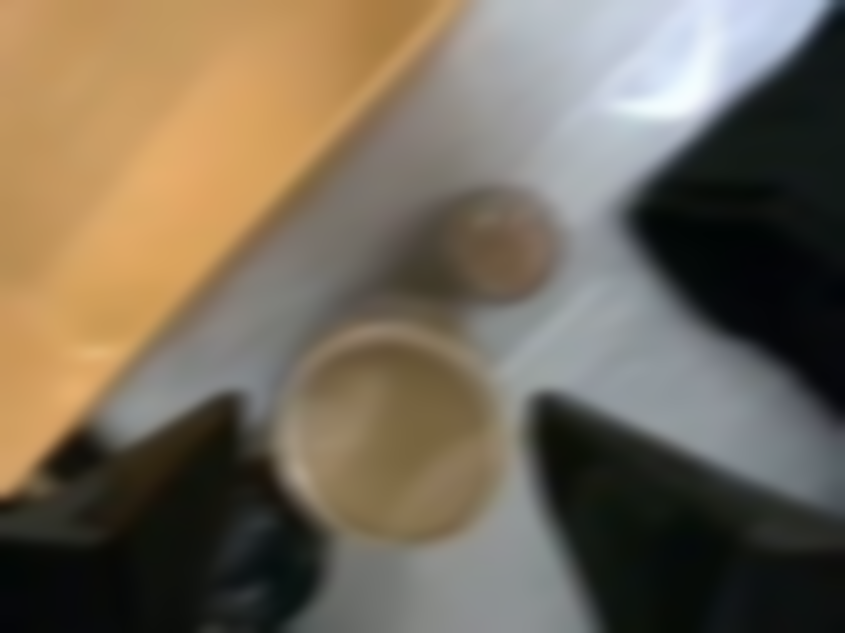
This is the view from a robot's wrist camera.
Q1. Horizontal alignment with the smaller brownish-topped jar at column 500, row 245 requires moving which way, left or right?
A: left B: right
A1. B

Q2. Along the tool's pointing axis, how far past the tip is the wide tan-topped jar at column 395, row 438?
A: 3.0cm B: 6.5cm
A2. A

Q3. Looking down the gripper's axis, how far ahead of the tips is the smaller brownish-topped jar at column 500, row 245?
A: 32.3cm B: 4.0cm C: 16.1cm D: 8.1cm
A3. D

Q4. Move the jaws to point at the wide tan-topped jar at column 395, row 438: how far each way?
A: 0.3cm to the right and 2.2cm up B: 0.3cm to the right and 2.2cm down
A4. B

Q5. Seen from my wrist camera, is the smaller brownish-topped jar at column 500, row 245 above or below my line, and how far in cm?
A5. 1.7cm up

